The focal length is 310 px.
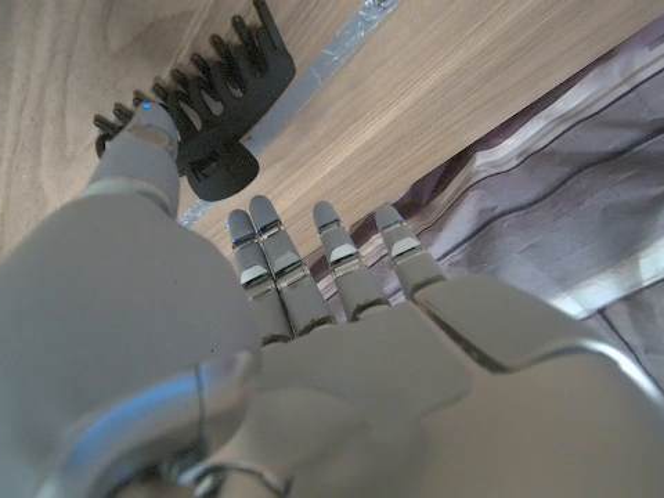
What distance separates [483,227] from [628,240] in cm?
12.2

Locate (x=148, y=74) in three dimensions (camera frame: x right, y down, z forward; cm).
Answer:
(-9.0, -7.9, 14.5)

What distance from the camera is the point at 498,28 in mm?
232

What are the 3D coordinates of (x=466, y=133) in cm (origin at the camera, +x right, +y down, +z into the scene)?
(14.8, -11.8, 36.4)

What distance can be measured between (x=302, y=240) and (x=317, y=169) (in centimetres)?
16.8

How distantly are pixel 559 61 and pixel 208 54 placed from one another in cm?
32.2

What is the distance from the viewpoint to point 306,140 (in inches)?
9.71

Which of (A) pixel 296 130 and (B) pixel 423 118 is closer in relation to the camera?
(A) pixel 296 130

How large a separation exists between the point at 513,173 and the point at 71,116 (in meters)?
0.431

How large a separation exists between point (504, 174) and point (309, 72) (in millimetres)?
304

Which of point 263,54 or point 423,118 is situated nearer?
point 263,54

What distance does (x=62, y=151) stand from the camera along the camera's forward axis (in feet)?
0.522

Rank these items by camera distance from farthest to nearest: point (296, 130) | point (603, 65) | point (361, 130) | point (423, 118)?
point (603, 65)
point (423, 118)
point (361, 130)
point (296, 130)

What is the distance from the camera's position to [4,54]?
11.2 centimetres

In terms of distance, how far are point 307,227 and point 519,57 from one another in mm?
263

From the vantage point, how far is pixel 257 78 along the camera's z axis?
0.139 meters

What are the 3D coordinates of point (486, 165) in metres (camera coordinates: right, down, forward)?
(0.188, -0.095, 0.406)

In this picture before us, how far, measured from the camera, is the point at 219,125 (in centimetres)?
13.9

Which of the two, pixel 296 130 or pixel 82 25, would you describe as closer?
pixel 82 25

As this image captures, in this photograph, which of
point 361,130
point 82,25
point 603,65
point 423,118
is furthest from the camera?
point 603,65

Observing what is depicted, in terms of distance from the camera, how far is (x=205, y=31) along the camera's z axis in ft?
0.461

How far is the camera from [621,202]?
0.334 m

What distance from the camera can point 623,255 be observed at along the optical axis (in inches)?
13.08
